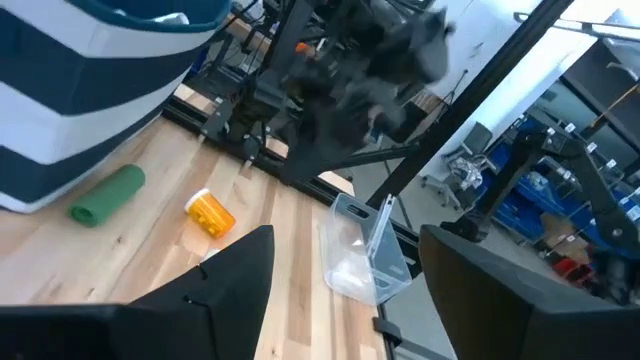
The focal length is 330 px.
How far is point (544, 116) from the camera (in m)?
4.464
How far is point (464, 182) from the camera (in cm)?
441.2
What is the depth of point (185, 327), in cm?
5.0
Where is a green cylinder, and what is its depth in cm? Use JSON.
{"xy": [92, 209], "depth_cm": 37.5}
